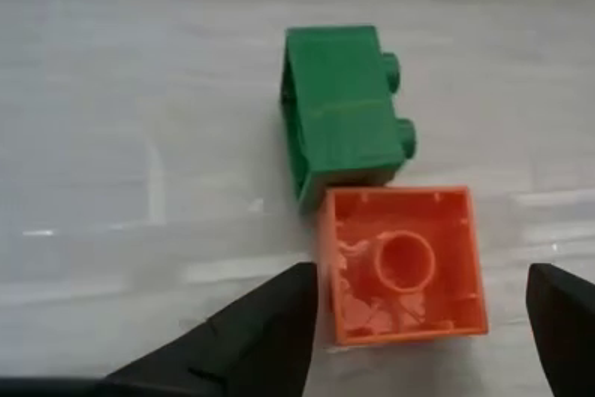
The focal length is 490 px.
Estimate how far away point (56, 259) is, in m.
0.11
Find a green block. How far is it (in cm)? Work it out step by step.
Position in the image: (350, 140)
Opposite edges: (332, 28), (358, 183)
Span in the image = √((358 − 332)² + (183 − 28)²) = 157 px
Actual span ≈ 3.5 cm
Depth = focal length × actual span ÷ span in the image = 490 × 3.5 ÷ 157 = 10.9 cm
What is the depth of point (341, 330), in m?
0.10
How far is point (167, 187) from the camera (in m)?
0.12
